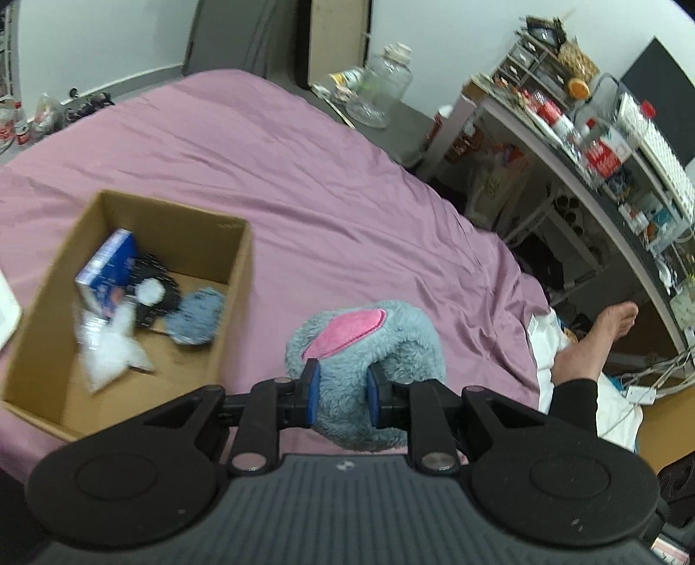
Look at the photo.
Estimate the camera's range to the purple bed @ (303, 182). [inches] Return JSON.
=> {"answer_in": 17.7}
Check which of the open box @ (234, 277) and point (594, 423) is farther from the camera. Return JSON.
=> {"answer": "point (594, 423)"}
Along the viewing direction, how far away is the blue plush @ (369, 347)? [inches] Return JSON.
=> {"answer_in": 5.6}
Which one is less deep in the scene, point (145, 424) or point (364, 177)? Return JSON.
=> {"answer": "point (145, 424)"}
